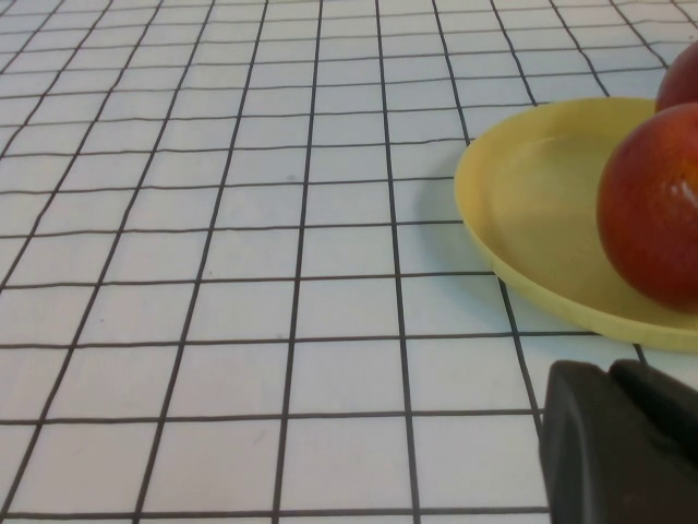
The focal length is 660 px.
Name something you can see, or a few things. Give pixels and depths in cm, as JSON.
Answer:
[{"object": "yellow plate", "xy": [533, 219], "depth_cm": 32.9}, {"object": "apple", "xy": [654, 207], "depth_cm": 24.3}]

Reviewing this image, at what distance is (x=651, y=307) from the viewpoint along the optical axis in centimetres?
27.9

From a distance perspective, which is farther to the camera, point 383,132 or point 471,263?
point 383,132

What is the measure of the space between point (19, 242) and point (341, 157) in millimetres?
180

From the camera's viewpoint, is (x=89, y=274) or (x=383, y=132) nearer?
(x=89, y=274)

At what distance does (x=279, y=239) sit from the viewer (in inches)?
13.12

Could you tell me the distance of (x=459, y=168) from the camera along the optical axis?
337 mm

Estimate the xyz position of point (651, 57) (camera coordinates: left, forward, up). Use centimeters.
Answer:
(-21.1, 45.7, 14.7)

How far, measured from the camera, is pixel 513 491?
224mm

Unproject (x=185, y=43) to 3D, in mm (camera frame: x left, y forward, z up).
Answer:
(125, 522, 179)

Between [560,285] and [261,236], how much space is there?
0.146 m

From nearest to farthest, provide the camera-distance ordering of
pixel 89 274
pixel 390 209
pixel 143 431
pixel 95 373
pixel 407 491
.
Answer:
pixel 407 491 < pixel 143 431 < pixel 95 373 < pixel 89 274 < pixel 390 209

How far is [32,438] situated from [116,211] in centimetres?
14.3

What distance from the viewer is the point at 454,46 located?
1.610 ft

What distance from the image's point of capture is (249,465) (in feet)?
0.780

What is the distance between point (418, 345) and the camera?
275 millimetres

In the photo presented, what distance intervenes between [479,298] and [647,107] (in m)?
0.170

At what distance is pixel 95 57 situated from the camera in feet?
1.671
